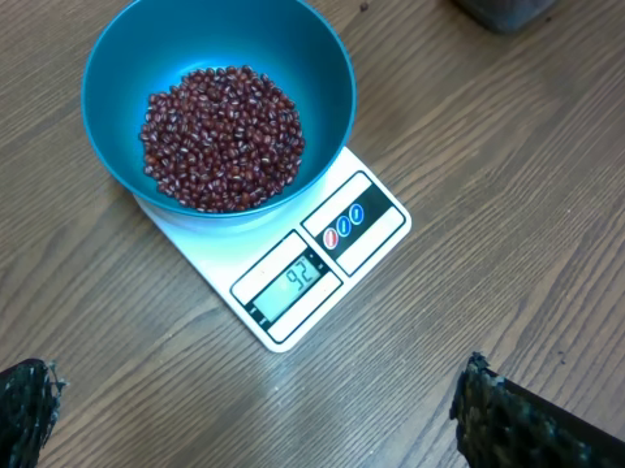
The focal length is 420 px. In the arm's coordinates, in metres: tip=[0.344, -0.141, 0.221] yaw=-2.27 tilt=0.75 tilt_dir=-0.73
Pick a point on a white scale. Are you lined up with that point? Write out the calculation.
White scale: pixel (386, 212)
Where the gripper would land if lowered straight down: (249, 369)
Error right in the picture: about 0.105 m
Error up in the picture: about 0.117 m
Picture right, in the arm's axes = (cos(yaw), sin(yaw)) = (cos(-2.27), sin(-2.27)) = (-0.644, -0.765)
Picture up, in the arm's axes = (-sin(yaw), cos(yaw)) = (0.765, -0.644)
Move = error right * picture right + error up * picture up = 0.105 * (-0.644, -0.765) + 0.117 * (0.765, -0.644) = (0.022, -0.156) m
Target = tip + move = (0.344, -0.141) + (0.022, -0.156) = (0.366, -0.297) m
Distance to move = sqrt(0.022^2 + (-0.156)^2) = 0.158 m
Lined up (within 0.02 m)? 0.158 >= 0.02, so no
